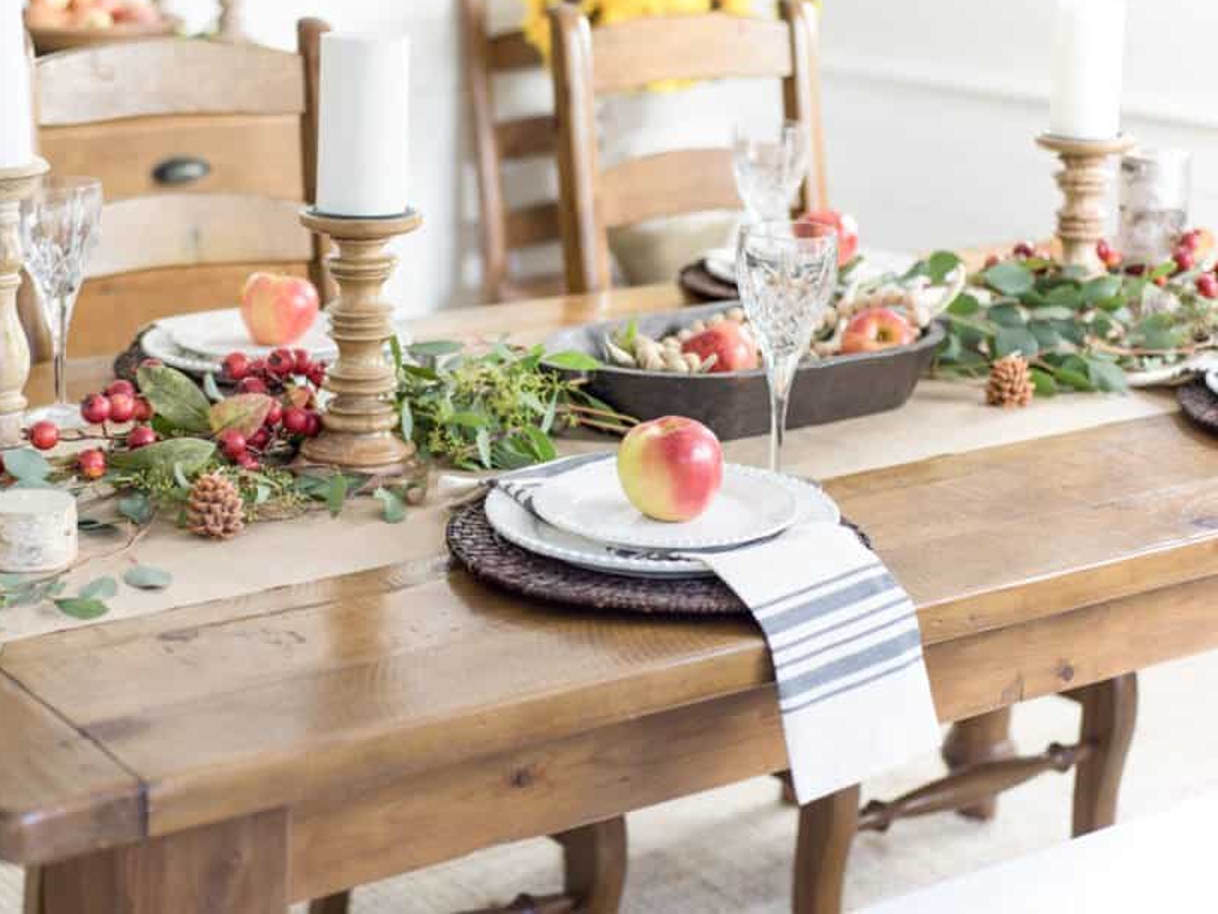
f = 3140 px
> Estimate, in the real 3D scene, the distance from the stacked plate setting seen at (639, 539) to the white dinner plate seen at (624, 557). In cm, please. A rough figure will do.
3cm
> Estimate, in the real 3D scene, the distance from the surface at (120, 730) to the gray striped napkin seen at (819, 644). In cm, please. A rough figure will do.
54cm
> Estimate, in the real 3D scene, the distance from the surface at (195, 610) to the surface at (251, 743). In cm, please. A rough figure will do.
25cm
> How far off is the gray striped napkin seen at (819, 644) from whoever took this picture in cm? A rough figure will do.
235cm
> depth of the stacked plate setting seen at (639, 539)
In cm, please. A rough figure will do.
243cm
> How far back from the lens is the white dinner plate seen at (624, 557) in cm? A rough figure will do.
241cm
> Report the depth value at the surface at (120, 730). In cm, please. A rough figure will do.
217cm
